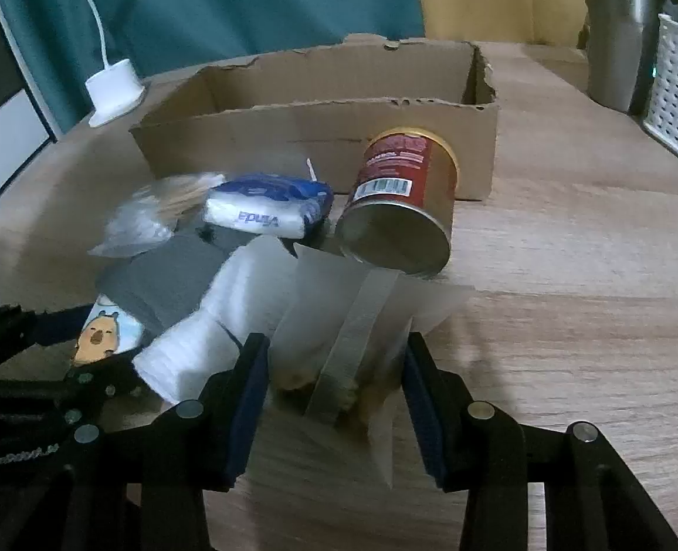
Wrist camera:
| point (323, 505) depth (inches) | 4.9 |
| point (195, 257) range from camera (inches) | 6.4 |
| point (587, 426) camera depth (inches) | 2.5 |
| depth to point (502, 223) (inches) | 7.7 |
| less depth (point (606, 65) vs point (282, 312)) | point (282, 312) |
